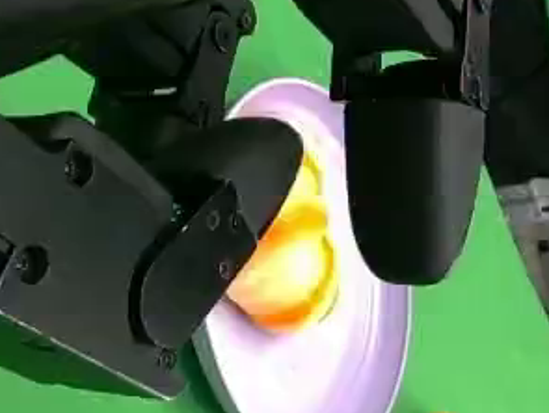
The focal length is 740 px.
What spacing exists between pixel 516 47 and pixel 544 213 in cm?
27.2

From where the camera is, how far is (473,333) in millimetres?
609

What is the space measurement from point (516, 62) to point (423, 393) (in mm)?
573

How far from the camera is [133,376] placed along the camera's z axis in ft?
0.35

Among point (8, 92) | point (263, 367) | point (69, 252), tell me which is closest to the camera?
point (69, 252)

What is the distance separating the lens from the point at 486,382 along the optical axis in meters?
0.61

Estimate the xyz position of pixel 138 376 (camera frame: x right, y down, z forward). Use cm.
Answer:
(-1.8, 2.4, 10.9)

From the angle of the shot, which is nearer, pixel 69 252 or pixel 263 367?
pixel 69 252

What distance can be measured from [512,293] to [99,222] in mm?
673

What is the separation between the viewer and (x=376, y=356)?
0.42 meters

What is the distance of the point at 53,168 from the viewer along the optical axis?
0.305ft

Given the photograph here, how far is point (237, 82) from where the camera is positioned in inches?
15.10

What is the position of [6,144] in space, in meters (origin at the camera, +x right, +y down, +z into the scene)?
(-0.030, -0.007, 0.087)

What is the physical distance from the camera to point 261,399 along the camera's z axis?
35.4cm

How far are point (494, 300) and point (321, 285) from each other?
1.209 feet

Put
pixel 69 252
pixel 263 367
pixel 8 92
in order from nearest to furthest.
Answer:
pixel 69 252, pixel 8 92, pixel 263 367

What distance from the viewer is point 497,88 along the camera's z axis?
3.153 feet

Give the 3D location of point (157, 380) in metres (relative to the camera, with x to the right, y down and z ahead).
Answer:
(-0.016, 0.025, 0.112)

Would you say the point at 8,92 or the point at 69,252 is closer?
the point at 69,252

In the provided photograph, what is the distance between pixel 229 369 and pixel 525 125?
0.76 meters

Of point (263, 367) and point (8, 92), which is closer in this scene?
point (8, 92)

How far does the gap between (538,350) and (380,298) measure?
0.39 m

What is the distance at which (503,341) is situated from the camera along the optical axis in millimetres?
666
